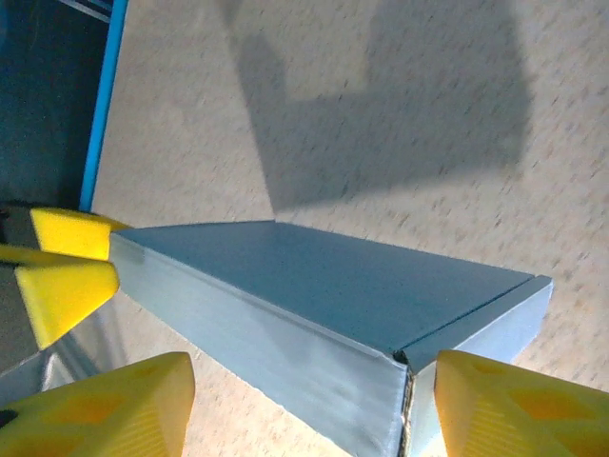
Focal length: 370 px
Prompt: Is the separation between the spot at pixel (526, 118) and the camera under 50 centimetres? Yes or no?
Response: Yes.

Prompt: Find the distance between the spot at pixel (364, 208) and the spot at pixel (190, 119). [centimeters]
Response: 25.6

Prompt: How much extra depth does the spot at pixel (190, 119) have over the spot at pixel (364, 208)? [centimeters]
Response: 14.7

